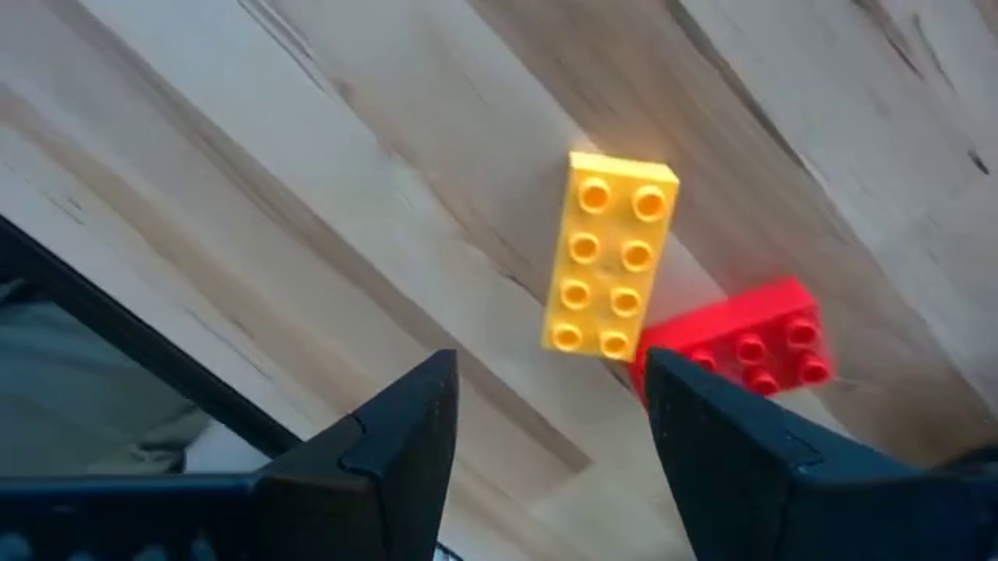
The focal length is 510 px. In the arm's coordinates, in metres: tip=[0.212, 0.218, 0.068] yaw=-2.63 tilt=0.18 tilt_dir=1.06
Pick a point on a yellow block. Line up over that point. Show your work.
Yellow block: at (613, 256)
Spot straight below the gripper: (570, 256)
Offset right in the image ≈ 0.014 m
Offset up in the image ≈ 0.001 m
Image right, in the arm's axes = (cos(yaw), sin(yaw)) = (cos(-2.63), sin(-2.63)) = (-0.872, -0.490)
Image up, in the arm's axes = (-sin(yaw), cos(yaw)) = (0.490, -0.872)
Move = offset right × image right + offset up × image up = 0.014 × (-0.872, -0.490) + 0.001 × (0.490, -0.872) = (-0.012, -0.008) m
Target = tip + move = (0.212, 0.218) + (-0.012, -0.008) = (0.200, 0.210) m
Length of the move = √((-0.012)² + (-0.008)²) = 0.014 m
Lined up before moving (within 0.02 m)? 0.014 < 0.02, so yes
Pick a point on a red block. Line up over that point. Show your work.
Red block: at (746, 343)
Spot straight below the gripper: (570, 256)
Offset right in the image ≈ 0.061 m
Offset up in the image ≈ -0.028 m
Image right, in the arm's axes = (cos(yaw), sin(yaw)) = (cos(-2.63), sin(-2.63)) = (-0.872, -0.490)
Image up, in the arm's axes = (-sin(yaw), cos(yaw)) = (0.490, -0.872)
Move = offset right × image right + offset up × image up = 0.061 × (-0.872, -0.490) + (-0.028) × (0.490, -0.872) = (-0.067, -0.005) m
Target = tip + move = (0.212, 0.218) + (-0.067, -0.005) = (0.145, 0.213) m
Length of the move = √((-0.067)² + (-0.005)²) = 0.067 m
Lined up before moving (within 0.02 m)? 0.067 ≥ 0.02, so no
